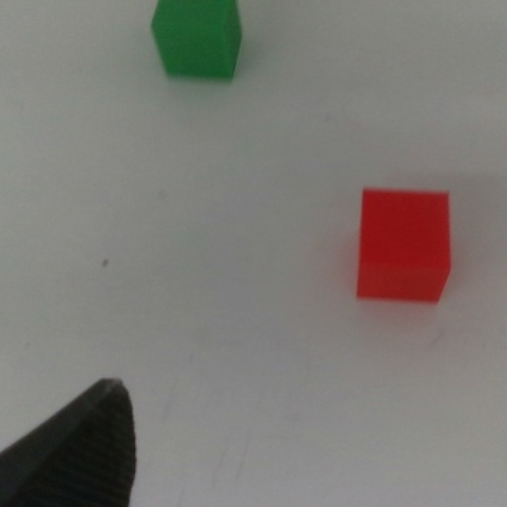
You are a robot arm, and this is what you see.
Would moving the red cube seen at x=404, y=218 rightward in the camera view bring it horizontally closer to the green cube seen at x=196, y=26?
No.

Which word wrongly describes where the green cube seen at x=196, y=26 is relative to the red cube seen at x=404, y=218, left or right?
Right.

